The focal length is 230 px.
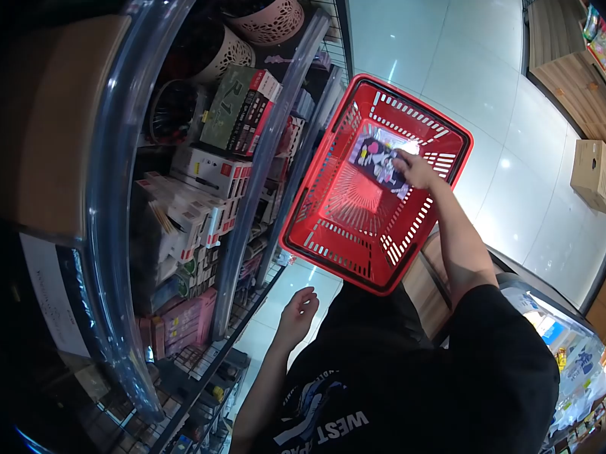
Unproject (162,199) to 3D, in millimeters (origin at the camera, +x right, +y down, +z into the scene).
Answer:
(-222, -44, 318)

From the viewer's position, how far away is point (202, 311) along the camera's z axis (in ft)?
1.691

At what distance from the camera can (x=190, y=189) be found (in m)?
0.380

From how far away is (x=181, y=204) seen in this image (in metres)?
0.329

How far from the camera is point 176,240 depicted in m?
0.323

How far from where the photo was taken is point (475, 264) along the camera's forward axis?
298 millimetres

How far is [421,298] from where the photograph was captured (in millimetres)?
812

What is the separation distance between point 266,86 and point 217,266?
1.299 feet

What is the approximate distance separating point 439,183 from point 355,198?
350 millimetres

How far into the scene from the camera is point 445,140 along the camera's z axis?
53.9cm

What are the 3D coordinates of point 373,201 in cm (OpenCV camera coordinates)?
(22.8, -8.4, 73.2)

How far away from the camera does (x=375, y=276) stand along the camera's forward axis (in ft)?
1.972

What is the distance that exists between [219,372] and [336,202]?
141.8cm

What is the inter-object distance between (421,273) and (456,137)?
635 millimetres

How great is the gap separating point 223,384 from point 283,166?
62.99 inches

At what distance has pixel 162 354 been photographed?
0.432m

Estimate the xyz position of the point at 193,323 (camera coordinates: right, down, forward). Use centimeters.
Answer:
(-28.1, 24.3, 51.1)
